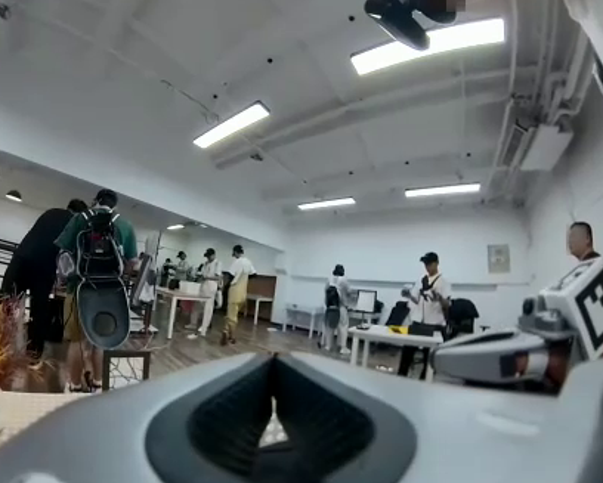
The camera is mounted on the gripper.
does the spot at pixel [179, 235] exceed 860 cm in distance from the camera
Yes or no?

No

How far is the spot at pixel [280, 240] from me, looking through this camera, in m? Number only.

5.61

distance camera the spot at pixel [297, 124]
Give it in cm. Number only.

296

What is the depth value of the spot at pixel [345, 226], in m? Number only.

5.25

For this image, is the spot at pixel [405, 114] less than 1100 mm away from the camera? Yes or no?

No

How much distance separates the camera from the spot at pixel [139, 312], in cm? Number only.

360

